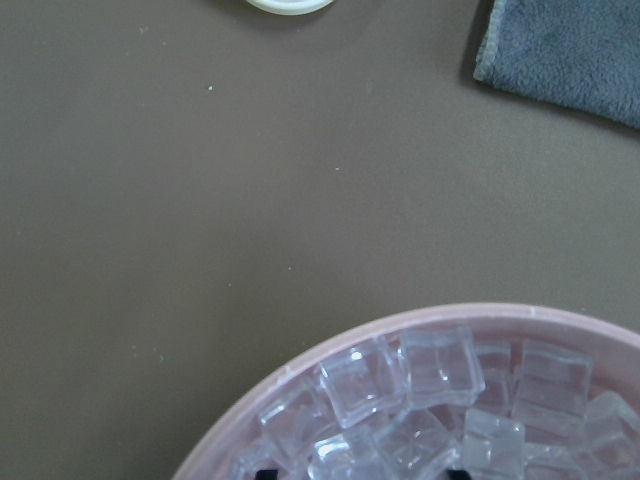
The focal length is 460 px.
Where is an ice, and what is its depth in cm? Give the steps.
Location: (438, 360)
Opposite edges: (404, 370), (479, 365)
Size in the image = sqrt((479 - 404)^2 + (370 - 365)^2) = 75 px
True size ≈ 2.8 cm
Distance from the camera = focal length * true size / size in the image = 460 * 2.8 / 75 = 17.2 cm
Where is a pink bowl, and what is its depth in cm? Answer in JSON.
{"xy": [614, 345], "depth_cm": 16.4}
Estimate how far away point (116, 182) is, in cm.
22.6
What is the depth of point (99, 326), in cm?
22.0
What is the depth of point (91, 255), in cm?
22.3
